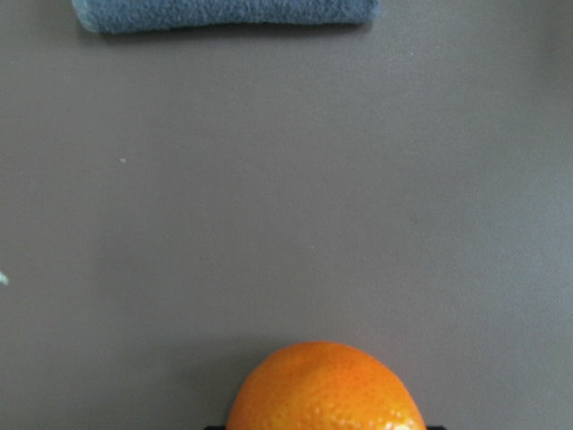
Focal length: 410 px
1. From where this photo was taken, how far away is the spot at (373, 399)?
0.133 metres
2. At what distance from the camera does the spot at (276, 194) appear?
0.178 metres
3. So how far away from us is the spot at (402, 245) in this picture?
0.176 metres
